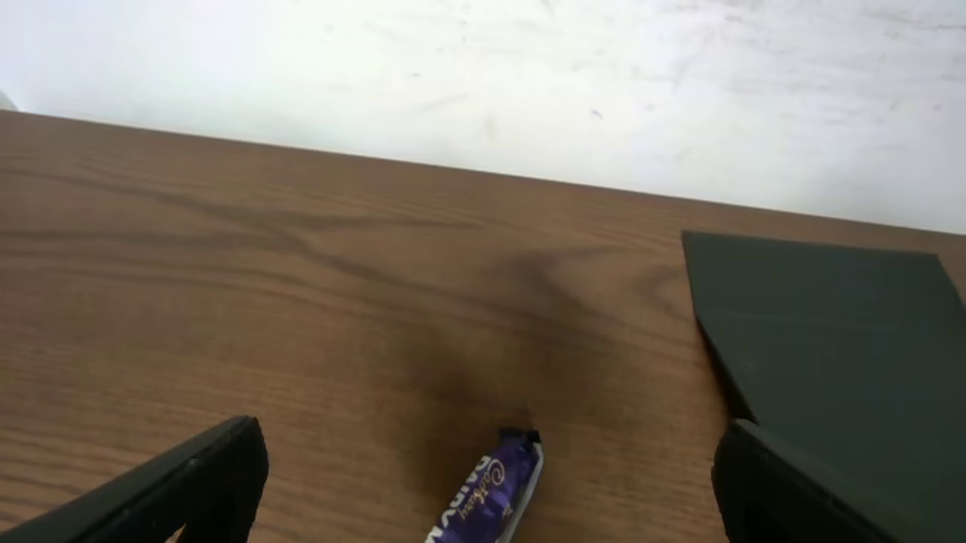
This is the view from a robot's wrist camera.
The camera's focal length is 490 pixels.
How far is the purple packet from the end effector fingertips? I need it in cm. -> 16.9 cm
